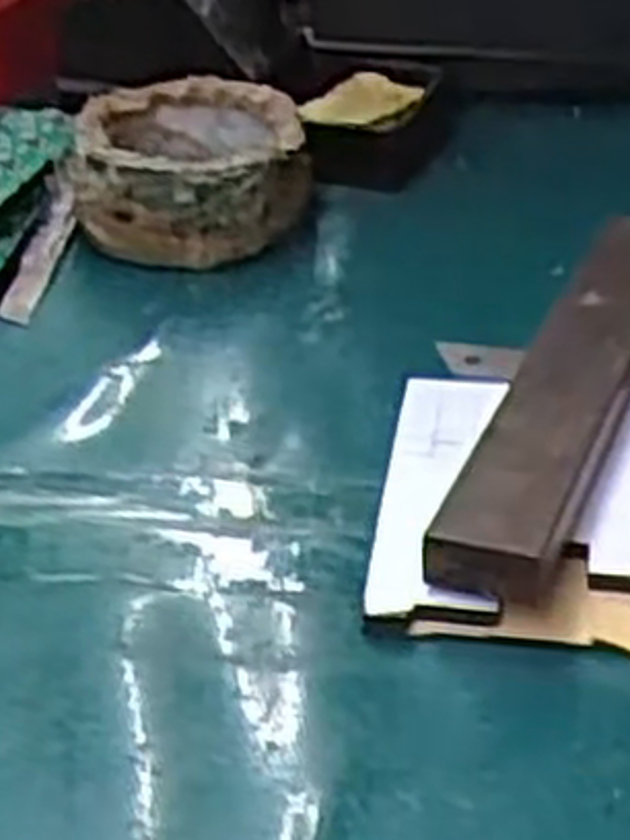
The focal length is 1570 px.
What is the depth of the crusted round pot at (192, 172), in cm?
58.1
